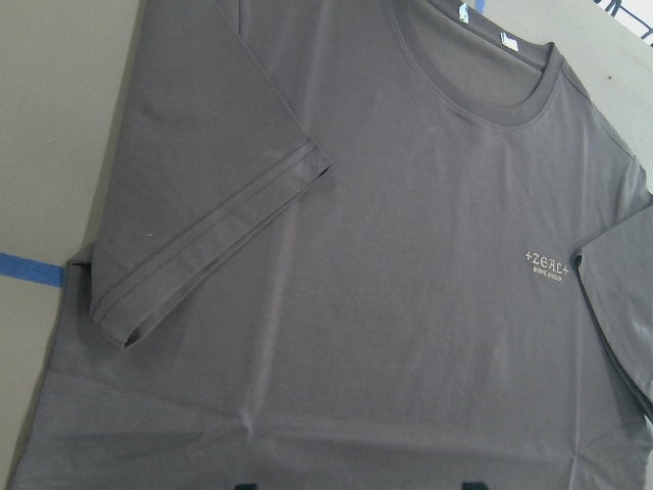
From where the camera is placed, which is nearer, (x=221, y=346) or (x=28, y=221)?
(x=28, y=221)

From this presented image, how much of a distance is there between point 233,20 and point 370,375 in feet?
0.798

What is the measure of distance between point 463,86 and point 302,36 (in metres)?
0.146

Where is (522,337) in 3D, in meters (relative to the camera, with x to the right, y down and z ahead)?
(0.158, 0.072, 0.383)

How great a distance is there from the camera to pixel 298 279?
0.973 feet

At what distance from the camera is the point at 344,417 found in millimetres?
298

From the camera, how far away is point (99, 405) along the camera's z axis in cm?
23.6

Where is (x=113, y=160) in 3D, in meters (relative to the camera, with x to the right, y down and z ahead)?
(-0.115, -0.047, 0.255)

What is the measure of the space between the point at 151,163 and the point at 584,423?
0.400 meters

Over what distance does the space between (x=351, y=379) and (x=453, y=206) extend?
15.5cm

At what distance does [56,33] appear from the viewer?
250 millimetres

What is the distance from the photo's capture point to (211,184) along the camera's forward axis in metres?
0.278

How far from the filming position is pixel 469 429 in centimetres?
34.4

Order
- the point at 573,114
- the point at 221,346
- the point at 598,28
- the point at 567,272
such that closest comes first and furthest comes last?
the point at 221,346 < the point at 567,272 < the point at 573,114 < the point at 598,28

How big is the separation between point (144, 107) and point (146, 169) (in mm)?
36

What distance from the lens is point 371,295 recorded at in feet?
1.051

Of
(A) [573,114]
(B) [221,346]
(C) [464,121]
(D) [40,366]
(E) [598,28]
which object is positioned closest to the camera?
(D) [40,366]

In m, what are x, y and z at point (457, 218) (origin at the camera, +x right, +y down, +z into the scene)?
(0.101, -0.022, 0.366)

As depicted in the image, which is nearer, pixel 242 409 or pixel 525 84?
pixel 242 409

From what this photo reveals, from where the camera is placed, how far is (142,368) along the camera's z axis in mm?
248

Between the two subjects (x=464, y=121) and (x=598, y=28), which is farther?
(x=598, y=28)

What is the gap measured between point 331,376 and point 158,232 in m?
0.136

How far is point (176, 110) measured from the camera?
0.900ft
